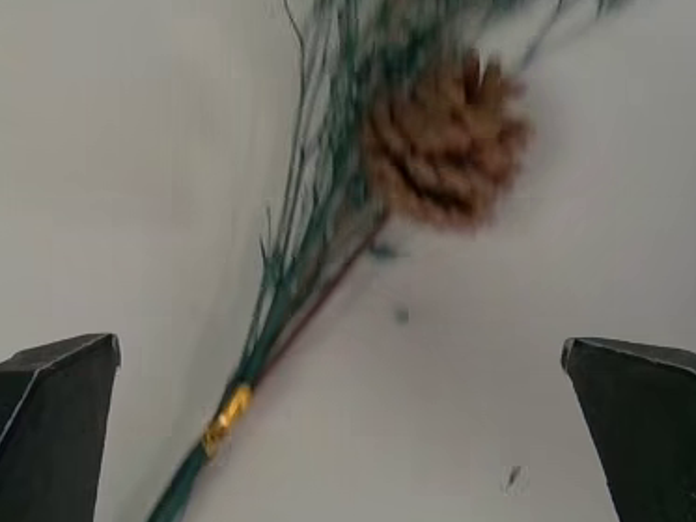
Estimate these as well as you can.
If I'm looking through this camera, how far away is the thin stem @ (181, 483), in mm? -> 180 millimetres
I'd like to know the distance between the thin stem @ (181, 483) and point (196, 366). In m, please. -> 0.030 metres
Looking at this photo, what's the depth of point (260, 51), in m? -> 0.199 metres
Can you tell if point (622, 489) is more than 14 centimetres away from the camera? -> nope
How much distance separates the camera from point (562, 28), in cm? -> 20.9 centimetres
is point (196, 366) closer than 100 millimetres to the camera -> nope
